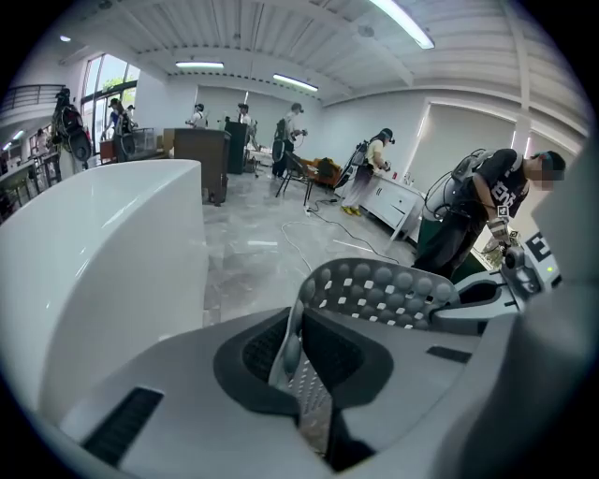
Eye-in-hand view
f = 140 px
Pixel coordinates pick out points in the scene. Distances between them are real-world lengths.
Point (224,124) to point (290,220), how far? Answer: My estimate is 120.9 centimetres.
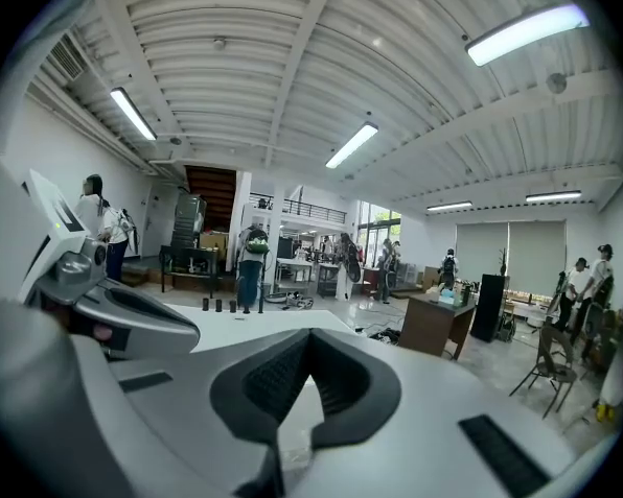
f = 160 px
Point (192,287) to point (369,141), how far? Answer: My estimate is 421.8 centimetres.
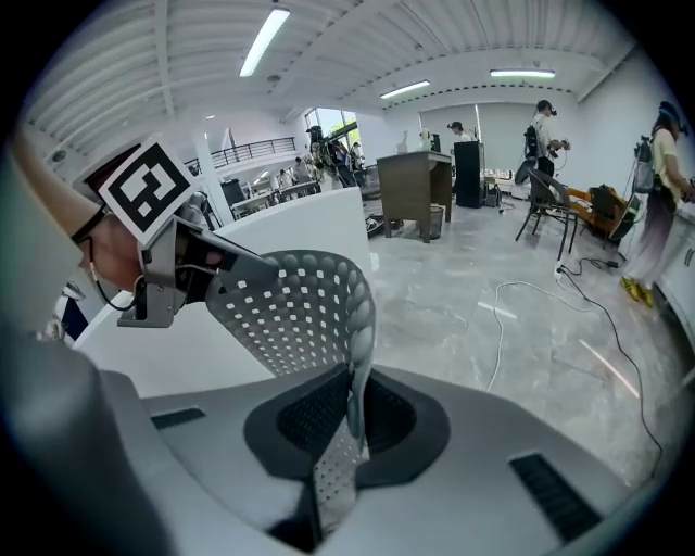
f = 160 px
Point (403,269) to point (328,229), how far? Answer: My estimate is 68.5 centimetres.
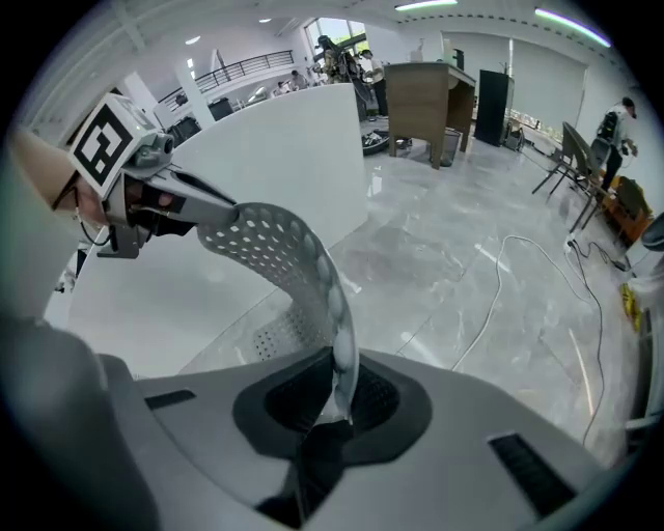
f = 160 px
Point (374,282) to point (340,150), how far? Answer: My estimate is 47.7 centimetres.
